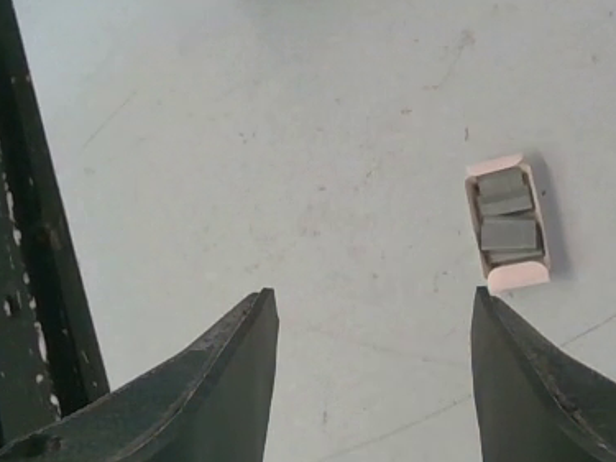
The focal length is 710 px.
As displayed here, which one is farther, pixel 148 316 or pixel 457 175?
pixel 148 316

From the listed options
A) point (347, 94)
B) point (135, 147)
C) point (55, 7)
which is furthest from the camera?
point (55, 7)

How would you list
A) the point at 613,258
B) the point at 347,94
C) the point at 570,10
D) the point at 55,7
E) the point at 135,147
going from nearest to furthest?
the point at 613,258 → the point at 570,10 → the point at 347,94 → the point at 135,147 → the point at 55,7

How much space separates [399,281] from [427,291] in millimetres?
16

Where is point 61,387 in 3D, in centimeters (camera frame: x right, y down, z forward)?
(-14.2, 9.1, 42.8)

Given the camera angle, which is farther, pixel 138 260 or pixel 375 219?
pixel 138 260

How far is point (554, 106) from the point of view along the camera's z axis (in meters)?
0.355

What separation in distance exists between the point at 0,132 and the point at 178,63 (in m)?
0.140

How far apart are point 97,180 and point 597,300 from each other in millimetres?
306

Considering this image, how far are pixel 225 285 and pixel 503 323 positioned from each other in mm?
294

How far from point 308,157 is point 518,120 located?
4.65 inches

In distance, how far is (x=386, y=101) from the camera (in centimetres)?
39.3

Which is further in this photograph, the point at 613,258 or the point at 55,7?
the point at 55,7

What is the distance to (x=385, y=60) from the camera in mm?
401

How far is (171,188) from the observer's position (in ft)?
1.426

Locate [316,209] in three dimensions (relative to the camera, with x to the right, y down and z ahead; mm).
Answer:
(5, -12, 393)

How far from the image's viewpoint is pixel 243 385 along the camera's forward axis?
0.112m

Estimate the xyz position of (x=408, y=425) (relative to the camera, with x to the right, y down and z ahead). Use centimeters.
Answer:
(4.9, 9.4, 34.2)

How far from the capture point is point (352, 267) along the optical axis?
376 millimetres

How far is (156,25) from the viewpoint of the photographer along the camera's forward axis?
0.475m

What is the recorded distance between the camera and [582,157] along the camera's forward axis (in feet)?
1.123

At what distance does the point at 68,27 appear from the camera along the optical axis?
1.658 ft

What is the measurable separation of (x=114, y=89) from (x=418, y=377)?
10.78 inches
